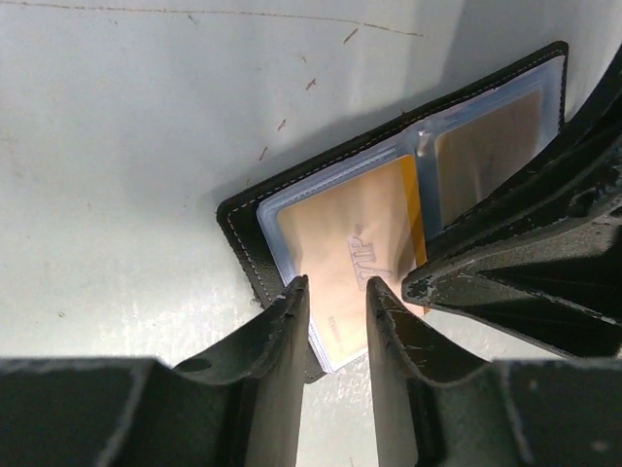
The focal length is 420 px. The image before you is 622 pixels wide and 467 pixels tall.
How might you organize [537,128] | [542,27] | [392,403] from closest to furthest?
[392,403] → [542,27] → [537,128]

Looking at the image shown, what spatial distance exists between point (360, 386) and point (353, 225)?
4.22 inches

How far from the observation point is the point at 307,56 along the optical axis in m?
0.128

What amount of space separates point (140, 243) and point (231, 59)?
6.2cm

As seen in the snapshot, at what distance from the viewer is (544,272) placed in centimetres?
13.8

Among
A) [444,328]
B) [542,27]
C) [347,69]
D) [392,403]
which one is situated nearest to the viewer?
[392,403]

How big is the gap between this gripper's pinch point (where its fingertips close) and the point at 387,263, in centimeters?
3.3

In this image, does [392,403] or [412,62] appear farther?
[412,62]

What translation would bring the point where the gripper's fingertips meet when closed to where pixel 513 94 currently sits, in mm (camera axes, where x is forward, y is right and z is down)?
(17, 74, -76)

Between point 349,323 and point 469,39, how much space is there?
12.2 cm

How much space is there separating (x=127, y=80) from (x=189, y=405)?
0.095 m

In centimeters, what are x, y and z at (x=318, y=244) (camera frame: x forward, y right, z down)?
(15.9, 0.3, 0.4)

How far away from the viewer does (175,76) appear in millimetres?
116

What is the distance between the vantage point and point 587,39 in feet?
0.570

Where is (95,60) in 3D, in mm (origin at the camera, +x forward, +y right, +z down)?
(107, -53, -43)

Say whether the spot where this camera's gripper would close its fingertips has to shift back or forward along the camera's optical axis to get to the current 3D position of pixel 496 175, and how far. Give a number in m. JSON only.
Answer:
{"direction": "forward", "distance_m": 0.031}

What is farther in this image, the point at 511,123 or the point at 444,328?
the point at 444,328

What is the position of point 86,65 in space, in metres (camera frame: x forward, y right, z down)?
(0.107, -0.055, -0.041)

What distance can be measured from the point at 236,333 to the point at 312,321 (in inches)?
3.21

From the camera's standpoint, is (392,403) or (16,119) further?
(16,119)

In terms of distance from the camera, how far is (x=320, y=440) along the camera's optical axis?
231 mm

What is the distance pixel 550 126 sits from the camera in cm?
18.5

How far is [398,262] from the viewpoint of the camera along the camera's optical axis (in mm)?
174

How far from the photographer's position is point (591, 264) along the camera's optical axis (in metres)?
0.129

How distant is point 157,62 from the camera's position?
0.369ft

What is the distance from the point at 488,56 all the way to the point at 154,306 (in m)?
0.154

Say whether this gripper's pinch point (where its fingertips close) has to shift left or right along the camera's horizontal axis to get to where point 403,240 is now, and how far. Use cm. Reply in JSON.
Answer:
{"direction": "right", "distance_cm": 2.9}
